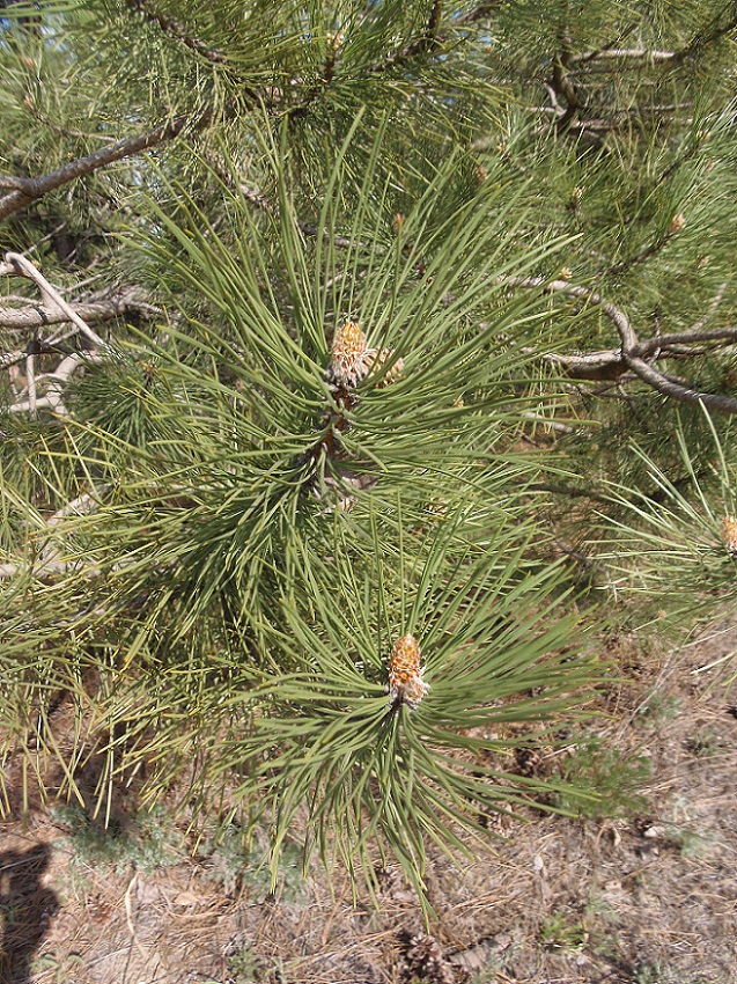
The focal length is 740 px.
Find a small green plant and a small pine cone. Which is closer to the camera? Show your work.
Small green plant: at (120, 839), depth ≈ 78.6 cm
Small pine cone: at (406, 674), depth ≈ 31.4 cm
Comparison: 31.4 < 78.6
Answer: small pine cone
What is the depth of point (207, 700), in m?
0.381
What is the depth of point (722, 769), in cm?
79.5
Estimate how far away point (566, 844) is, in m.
0.775
